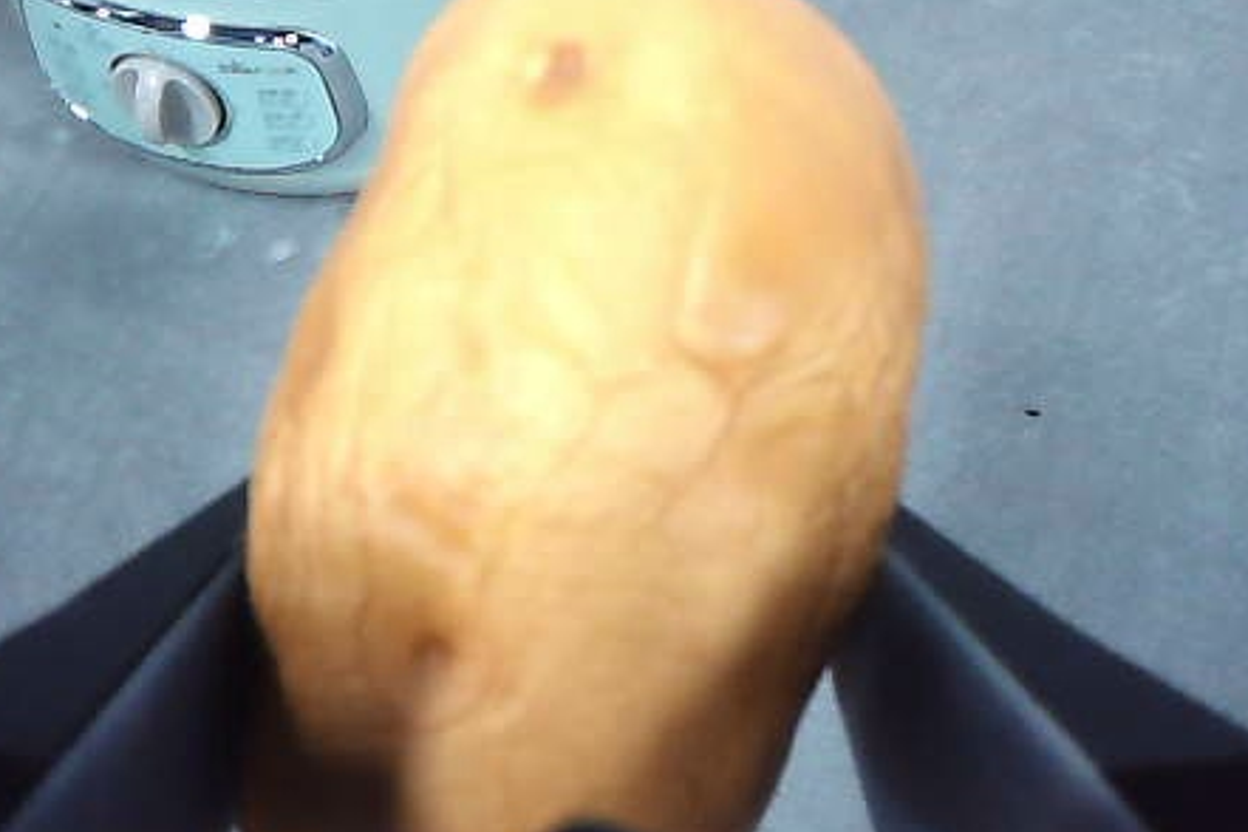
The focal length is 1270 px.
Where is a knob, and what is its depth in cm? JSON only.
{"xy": [174, 108], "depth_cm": 43.3}
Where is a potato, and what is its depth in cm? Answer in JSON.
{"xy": [584, 442], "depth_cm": 8.3}
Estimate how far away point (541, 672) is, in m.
0.08
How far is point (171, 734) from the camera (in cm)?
9.5
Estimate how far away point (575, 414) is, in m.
0.08
